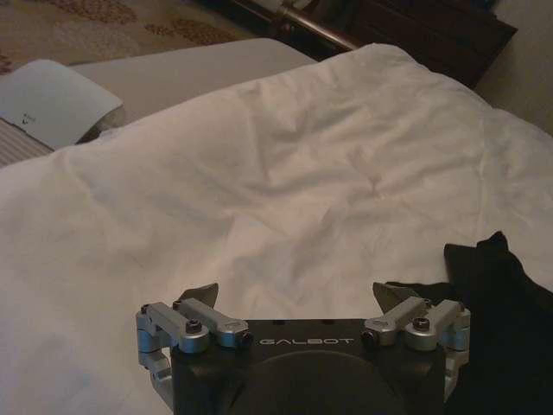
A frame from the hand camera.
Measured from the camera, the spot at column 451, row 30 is 248.6cm away.
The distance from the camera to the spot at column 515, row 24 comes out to 268.0cm.
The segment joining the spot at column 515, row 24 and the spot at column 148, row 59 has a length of 301.4cm.
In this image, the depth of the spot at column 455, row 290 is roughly 36.8cm.
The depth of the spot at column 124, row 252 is 27.6cm.
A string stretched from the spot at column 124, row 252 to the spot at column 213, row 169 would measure 14.5cm.
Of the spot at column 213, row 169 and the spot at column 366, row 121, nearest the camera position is the spot at column 213, row 169.
